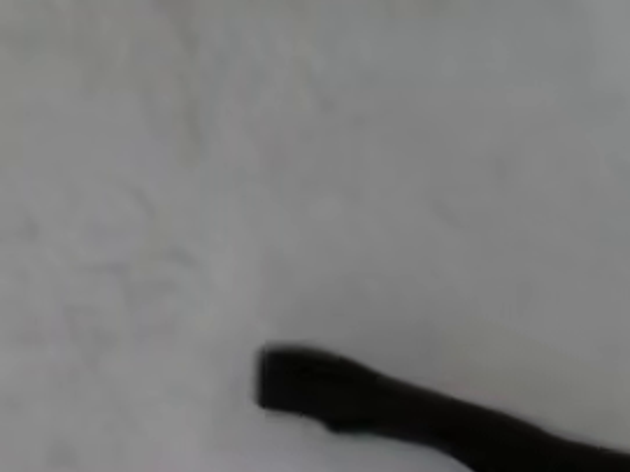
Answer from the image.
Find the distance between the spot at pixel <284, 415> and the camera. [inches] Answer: The camera is 8.3 in from the spot at pixel <284, 415>.
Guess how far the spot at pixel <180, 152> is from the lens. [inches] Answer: The camera is 8.6 in from the spot at pixel <180, 152>.
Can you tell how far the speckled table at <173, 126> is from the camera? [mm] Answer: Around 218 mm.
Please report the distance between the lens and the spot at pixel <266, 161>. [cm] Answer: I'd estimate 21.6 cm.
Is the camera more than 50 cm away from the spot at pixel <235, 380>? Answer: no
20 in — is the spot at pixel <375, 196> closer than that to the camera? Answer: yes
